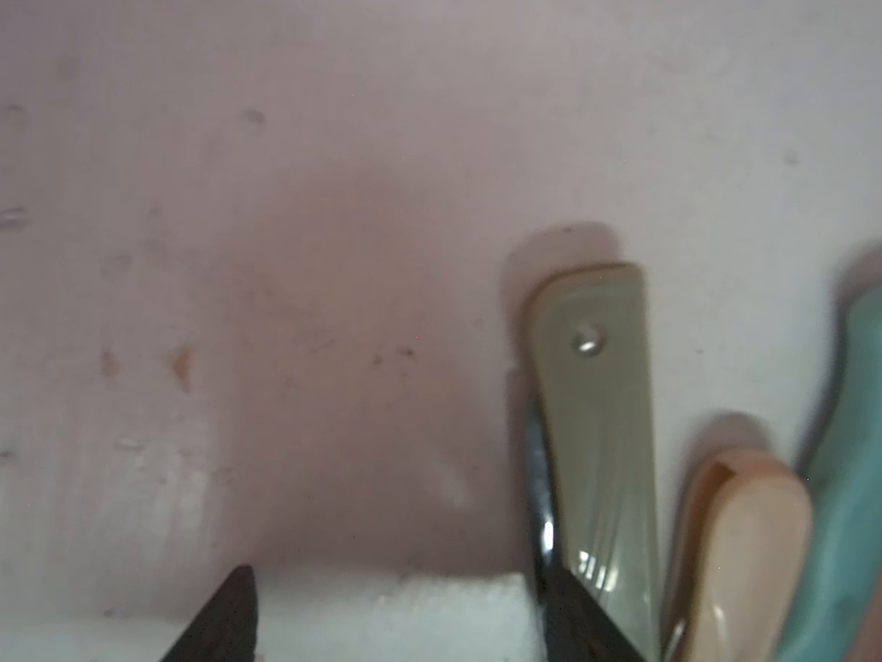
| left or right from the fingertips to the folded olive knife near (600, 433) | right |
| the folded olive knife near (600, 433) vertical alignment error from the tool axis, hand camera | up: 3 cm |
